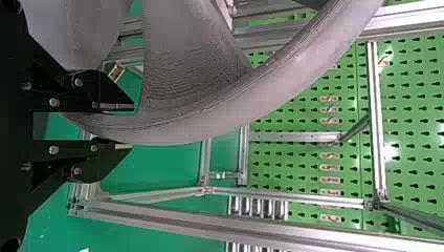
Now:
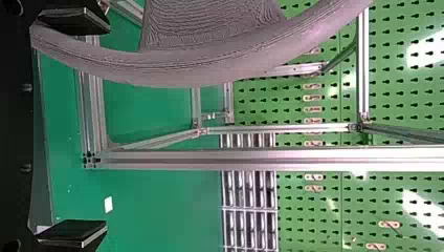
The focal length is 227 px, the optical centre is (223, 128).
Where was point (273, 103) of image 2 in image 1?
[288, 169]
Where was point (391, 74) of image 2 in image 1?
[416, 151]
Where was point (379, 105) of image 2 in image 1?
[406, 184]
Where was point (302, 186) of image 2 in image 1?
out of view
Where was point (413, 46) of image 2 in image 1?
[439, 125]
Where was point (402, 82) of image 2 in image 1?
[430, 161]
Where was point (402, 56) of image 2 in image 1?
[428, 134]
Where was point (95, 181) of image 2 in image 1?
[76, 229]
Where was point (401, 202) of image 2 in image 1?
out of view
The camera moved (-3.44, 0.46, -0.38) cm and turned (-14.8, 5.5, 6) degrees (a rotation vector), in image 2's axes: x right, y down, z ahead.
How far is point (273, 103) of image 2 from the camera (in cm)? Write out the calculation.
Match in image 1: (288, 169)
Lens distortion: small
With the camera's turn undone = (288, 169) rotated by (14.8, -5.5, -6) degrees = (265, 104)
Disparity in x = 265 - 273 = -8 px, too small to triangulate
Depth by eye ~ 102.0 cm
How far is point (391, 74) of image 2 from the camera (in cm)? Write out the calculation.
Match in image 1: (416, 151)
Lens distortion: small
With the camera's turn undone = (416, 151) rotated by (14.8, -5.5, -6) degrees = (382, 74)
Disparity in x = 382 - 391 = -9 px, too small to triangulate
Depth by eye ~ 91.0 cm
